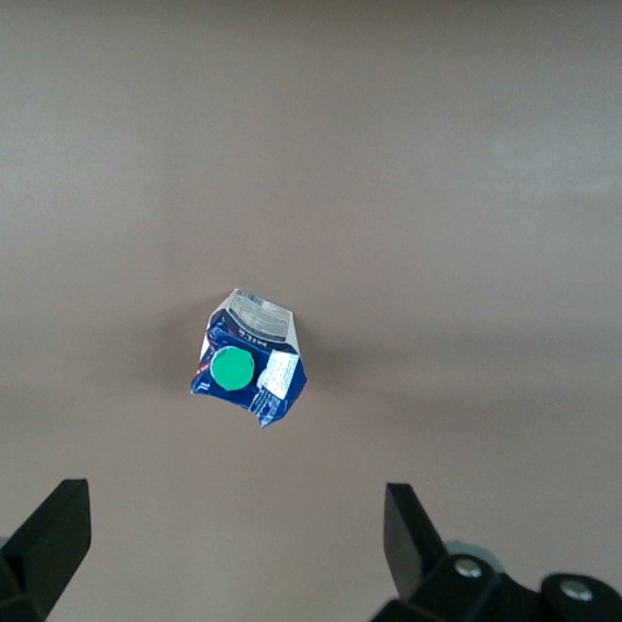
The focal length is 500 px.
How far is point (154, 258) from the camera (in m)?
0.556
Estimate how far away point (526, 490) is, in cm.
61.0
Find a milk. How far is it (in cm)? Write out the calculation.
Pixel: (249, 359)
Edge pixels: (206, 335), (305, 382)
Size in pixels = √((305 - 206)² + (382 - 335)²) = 110 px
True size ≈ 8.6 cm
Distance = focal length · true size / size in pixels = 500 · 8.6 / 110 = 39.1 cm
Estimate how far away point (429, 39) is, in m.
0.523
